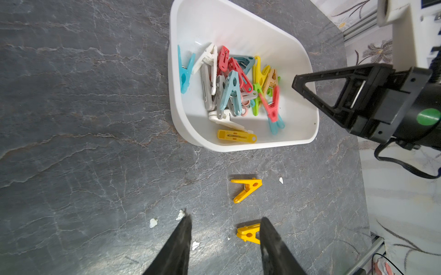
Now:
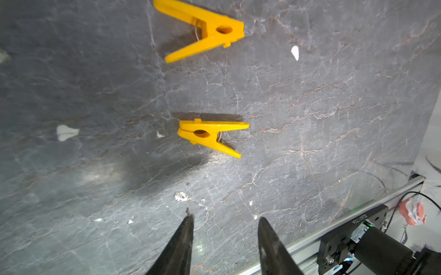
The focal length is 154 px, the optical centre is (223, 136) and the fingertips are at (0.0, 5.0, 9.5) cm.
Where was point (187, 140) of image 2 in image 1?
[242, 239]
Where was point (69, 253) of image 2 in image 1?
out of view
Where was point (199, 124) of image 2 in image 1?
[248, 229]
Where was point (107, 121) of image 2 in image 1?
[209, 236]
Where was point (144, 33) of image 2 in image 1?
[225, 191]
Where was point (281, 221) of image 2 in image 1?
out of view
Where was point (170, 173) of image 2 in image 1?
[232, 262]
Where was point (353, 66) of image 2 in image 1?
[309, 177]
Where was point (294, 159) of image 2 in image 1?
[291, 240]
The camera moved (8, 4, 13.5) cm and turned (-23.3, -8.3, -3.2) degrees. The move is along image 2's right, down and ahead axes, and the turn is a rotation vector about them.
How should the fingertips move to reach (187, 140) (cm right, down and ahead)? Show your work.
In image 1: (242, 239)
Lens distortion: small
Without the rotation = (242, 239) rotated by (23.3, 8.3, 3.2) degrees = (257, 167)
Shift in x = 257 - 187 = 70 px
Pixels from centre = 257 - 223 = 34 px
Depth = (focal length * move right - pixels from centre * move ahead) / shift = (154 * 8 - 34 * 13.5) / 70 = (1232 - 459) / 70 = 773 / 70 = 11.0 cm
Right of the camera = (x - centre x) * depth / focal length = (187 - 223) * 11.0 / 154 = -2.6 cm
Down from the camera = (y - centre y) * depth / focal length = (140 - 136) * 11.0 / 154 = 0.3 cm
Offset = (right, down, depth) - fingertips = (-2.6, 0.3, 11.0) - (0.0, 5.0, 9.5) = (-2.6, -4.7, 1.5) cm
Is that point where the fingertips would close? no
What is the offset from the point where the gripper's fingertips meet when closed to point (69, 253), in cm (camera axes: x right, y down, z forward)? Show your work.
In image 1: out of view, so can't triangulate
Estimated depth ≈ 10.2 cm
Right of the camera ≈ -10.3 cm
Down from the camera ≈ 7.3 cm
Offset = (right, down, depth) - fingertips = (-10.3, 7.3, 10.2) - (0.0, 5.0, 9.5) = (-10.3, 2.3, 0.7) cm
Is that point where the fingertips would close? no
